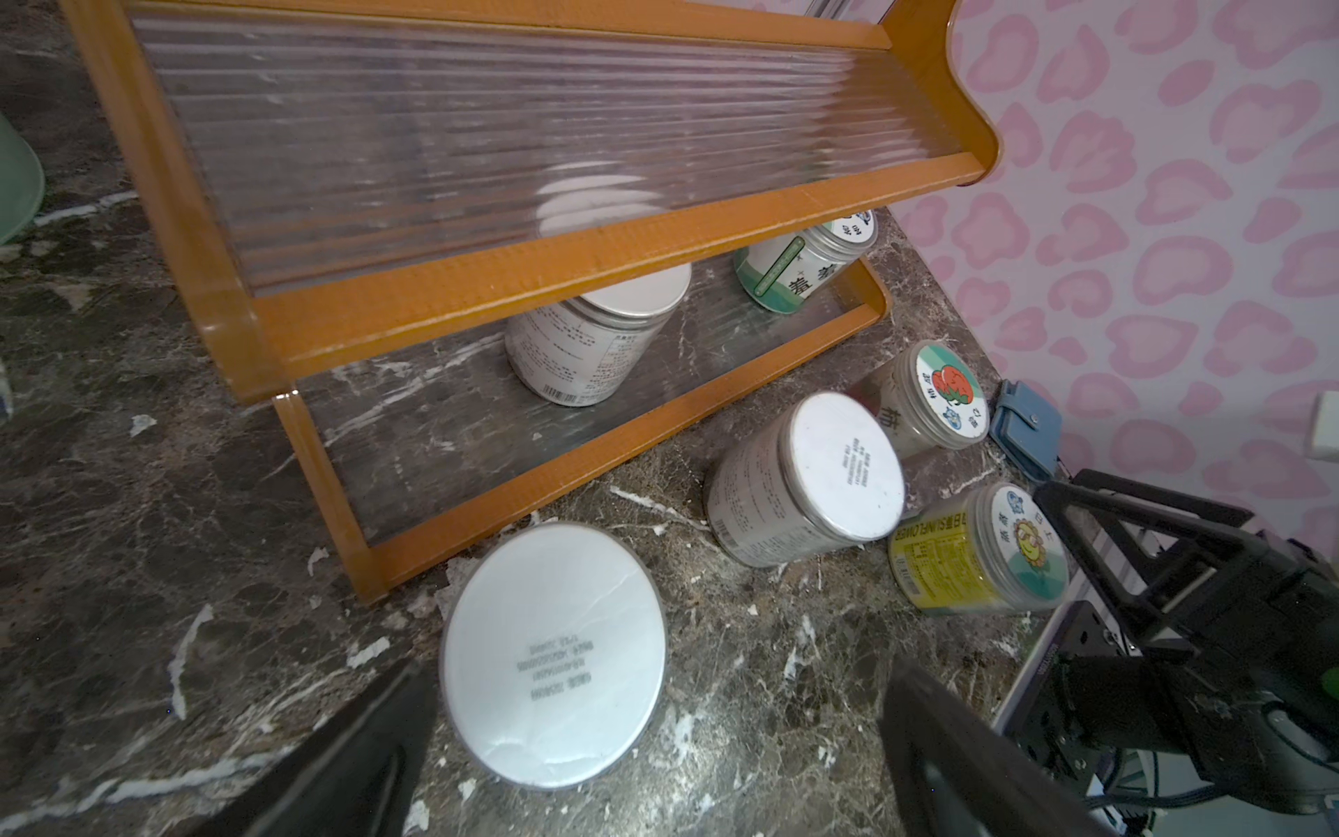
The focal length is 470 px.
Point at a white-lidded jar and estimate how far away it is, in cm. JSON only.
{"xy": [806, 492], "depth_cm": 25.3}
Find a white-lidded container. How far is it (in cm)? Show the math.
Pixel: (555, 632)
Edges: (455, 609), (656, 703)
Span in pixels = sqrt((656 - 455)^2 + (703 - 609)^2) = 222 px
Actual span ≈ 8.2 cm
Depth = focal length * actual span / span in pixels = 470 * 8.2 / 222 = 17.4 cm
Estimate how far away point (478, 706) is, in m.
0.156
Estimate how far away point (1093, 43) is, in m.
0.504
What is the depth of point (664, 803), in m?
0.257
